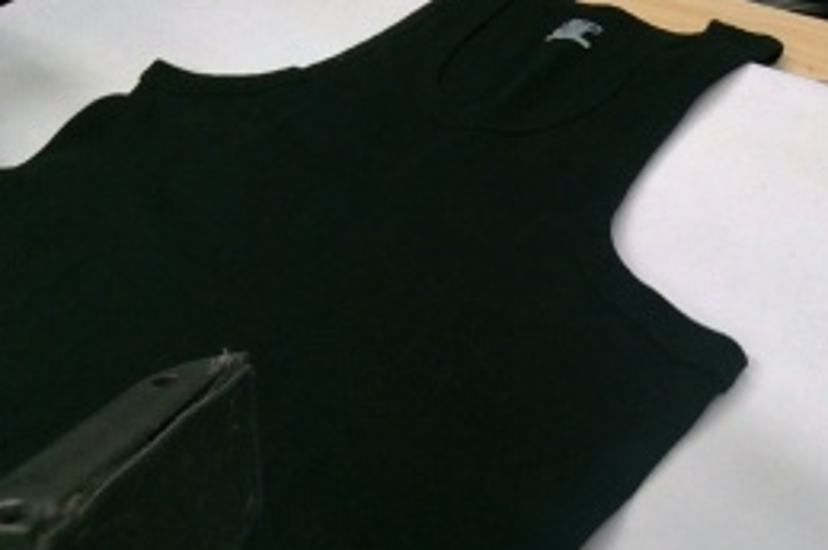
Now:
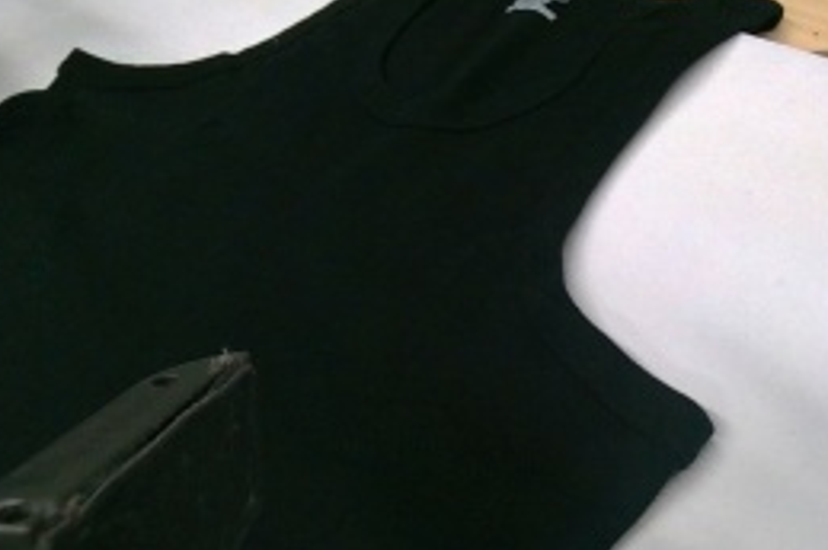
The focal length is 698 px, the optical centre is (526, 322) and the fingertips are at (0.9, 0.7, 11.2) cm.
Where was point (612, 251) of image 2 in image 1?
[653, 228]
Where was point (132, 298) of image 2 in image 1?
[227, 264]
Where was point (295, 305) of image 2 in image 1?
[378, 267]
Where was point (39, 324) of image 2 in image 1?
[143, 284]
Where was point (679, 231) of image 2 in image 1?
[708, 214]
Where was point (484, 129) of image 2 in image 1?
[534, 132]
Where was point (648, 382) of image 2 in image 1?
[692, 326]
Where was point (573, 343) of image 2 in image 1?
[627, 296]
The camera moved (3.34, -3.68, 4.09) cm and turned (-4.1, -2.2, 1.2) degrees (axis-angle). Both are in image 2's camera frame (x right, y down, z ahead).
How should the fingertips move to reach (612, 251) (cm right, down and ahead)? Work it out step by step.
In image 1: (653, 228)
Lens distortion: small
With the camera's turn undone = (653, 228) rotated by (4.1, 2.2, -1.2) degrees = (680, 173)
Disparity in y = 173 - 251 = -78 px
Pixels from centre = 173 - 322 = -149 px
Depth = (focal length · move down - pixels from centre · move ahead) / disparity = (698 · (-3.68) - (-149) · 4.09) / (-78) = (-2568.64 - (-609.41)) / (-78) = -1959.23 / (-78) = 25.1 cm
Right of the camera = (x - centre x) · depth / focal length = (612 - 526) · 25.1 / 698 = 3.1 cm
Down from the camera = (y - centre y) · depth / focal length = (251 - 322) · 25.1 / 698 = -2.6 cm
Offset = (right, down, depth) - fingertips = (3.1, -2.6, 25.1) - (0.9, 0.7, 11.2) = (2.2, -3.3, 13.9) cm
Is that point where the fingertips would close? no
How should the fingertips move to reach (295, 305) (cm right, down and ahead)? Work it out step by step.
In image 1: (378, 267)
Lens distortion: small
With the camera's turn undone = (378, 267) rotated by (4.1, 2.2, -1.2) degrees = (403, 220)
Disparity in x = 403 - 295 = 108 px
Pixels from centre = 403 - 526 = -123 px
Depth = (focal length · move right - pixels from centre · move ahead) / disparity = (698 · 3.34 - (-123) · 4.09) / 108 = (2331.32 - (-503.07)) / 108 = 2834.39 / 108 = 26.2 cm
Right of the camera = (x - centre x) · depth / focal length = (295 - 526) · 26.2 / 698 = -8.7 cm
Down from the camera = (y - centre y) · depth / focal length = (305 - 322) · 26.2 / 698 = -0.6 cm
Offset = (right, down, depth) - fingertips = (-8.7, -0.6, 26.2) - (0.9, 0.7, 11.2) = (-9.6, -1.3, 15.0) cm
Is that point where the fingertips would close? no
